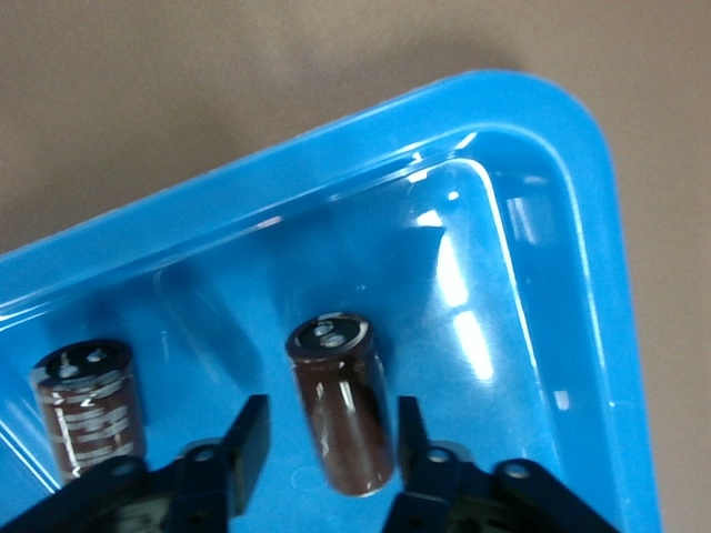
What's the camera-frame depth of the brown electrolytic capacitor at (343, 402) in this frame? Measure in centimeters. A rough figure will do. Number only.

14

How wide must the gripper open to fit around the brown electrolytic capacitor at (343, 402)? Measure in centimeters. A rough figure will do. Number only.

3

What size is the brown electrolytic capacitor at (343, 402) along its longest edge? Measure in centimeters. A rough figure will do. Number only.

6

